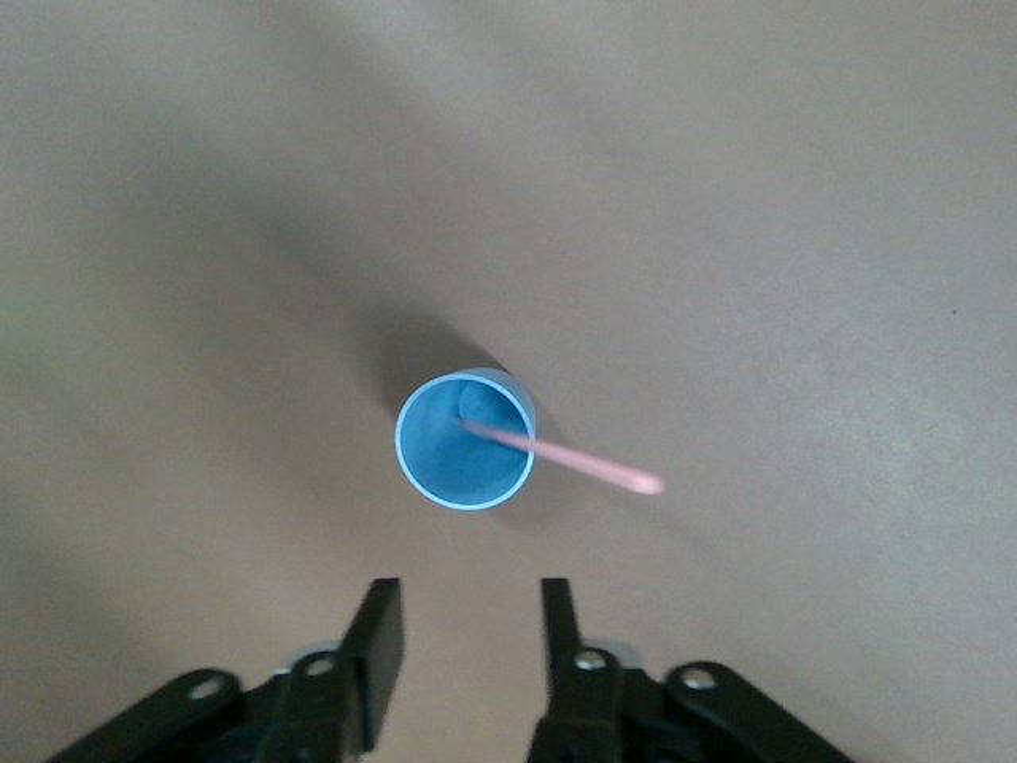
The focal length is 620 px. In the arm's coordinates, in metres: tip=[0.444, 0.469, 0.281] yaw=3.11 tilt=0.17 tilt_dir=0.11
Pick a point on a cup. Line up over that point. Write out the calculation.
Cup: pixel (467, 472)
Going straight down, the gripper lands at: (561, 413)
Error right in the image ~ -0.053 m
Error up in the image ~ -0.026 m
Image right, in the arm's axes = (cos(yaw), sin(yaw)) = (cos(3.11), sin(3.11)) = (-1.000, 0.032)
Image up, in the arm's axes = (-sin(yaw), cos(yaw)) = (-0.032, -1.000)
Move = error right * image right + error up * image up = -0.053 * (-1.000, 0.032) + (-0.026) * (-0.032, -1.000) = (0.054, 0.024) m
New position = tip + move = (0.444, 0.469) + (0.054, 0.024) = (0.498, 0.493) m
Length of the move = sqrt(0.054**2 + 0.024**2) = 0.059 m
Lined up already (within 0.02 m)? 0.059 >= 0.02, so no
